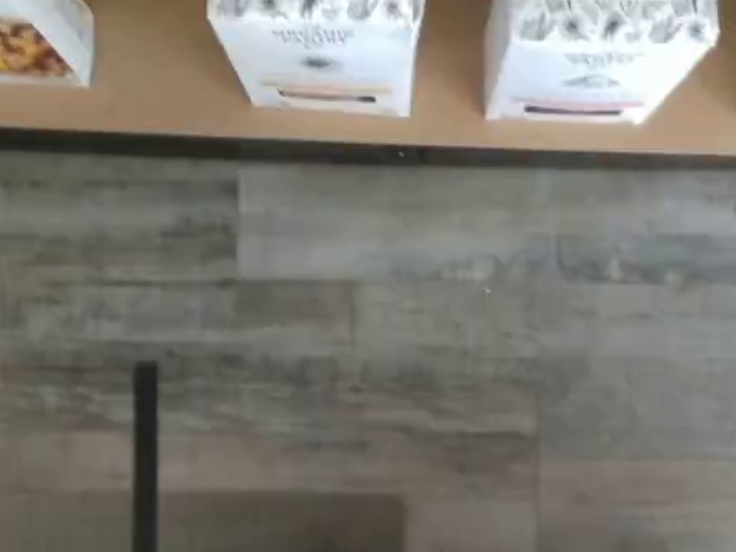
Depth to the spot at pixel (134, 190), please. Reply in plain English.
33.2 in, roughly.

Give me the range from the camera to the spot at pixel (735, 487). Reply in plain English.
The camera is 31.2 in from the spot at pixel (735, 487).

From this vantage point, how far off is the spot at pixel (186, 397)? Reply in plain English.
Maybe 32.2 in.

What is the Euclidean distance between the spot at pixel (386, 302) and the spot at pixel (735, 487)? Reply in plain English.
Just about 12.5 in.

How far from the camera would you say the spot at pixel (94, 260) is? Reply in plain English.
Roughly 32.9 in.

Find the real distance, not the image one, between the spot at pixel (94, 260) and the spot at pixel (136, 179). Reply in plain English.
I get 3.0 in.

